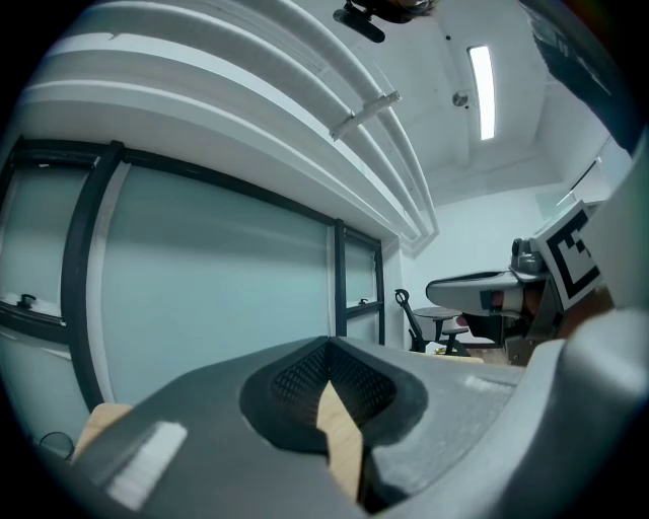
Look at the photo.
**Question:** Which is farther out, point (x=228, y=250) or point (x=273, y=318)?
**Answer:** Point (x=273, y=318)

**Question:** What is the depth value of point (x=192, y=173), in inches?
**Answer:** 23.4 inches

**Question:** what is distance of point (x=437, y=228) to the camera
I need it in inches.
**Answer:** 80.5 inches

